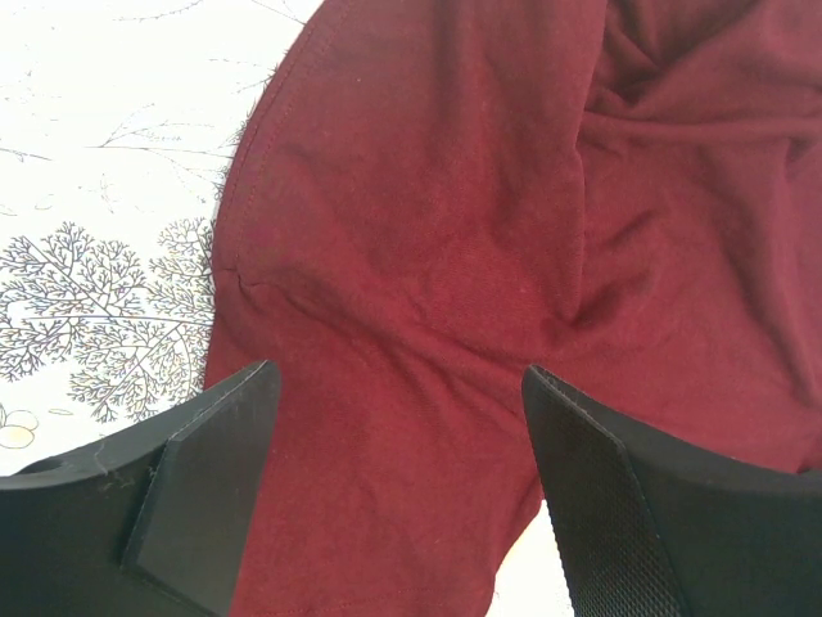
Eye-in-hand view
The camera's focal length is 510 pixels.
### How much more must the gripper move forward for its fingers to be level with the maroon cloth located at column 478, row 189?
around 105 mm

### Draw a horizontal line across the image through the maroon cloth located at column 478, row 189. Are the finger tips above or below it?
below

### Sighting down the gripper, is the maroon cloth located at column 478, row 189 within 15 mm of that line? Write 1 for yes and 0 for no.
0

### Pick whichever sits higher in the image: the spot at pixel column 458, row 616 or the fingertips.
the fingertips

